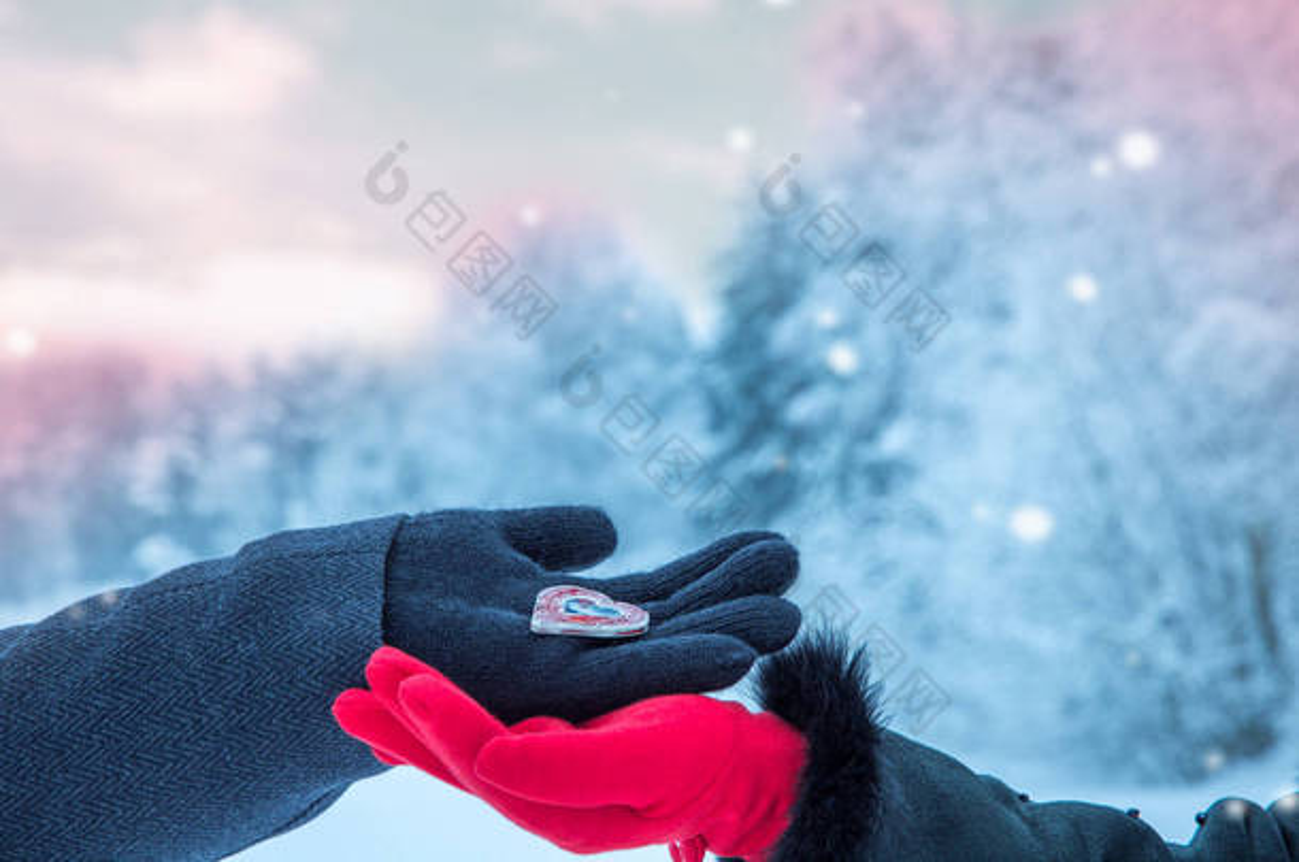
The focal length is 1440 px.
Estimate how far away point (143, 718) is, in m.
0.598
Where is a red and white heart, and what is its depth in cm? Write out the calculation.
Pixel: (586, 614)
Edge pixels: (533, 607), (648, 622)
Size in pixels = √((648 − 533)² + (622 − 607)²) = 116 px
Physical size ≈ 5.1 cm
Distance = focal length × physical size / size in pixels = 1440 × 5.1 / 116 = 63.3 cm
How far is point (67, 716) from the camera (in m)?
0.593
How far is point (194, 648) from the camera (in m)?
0.609
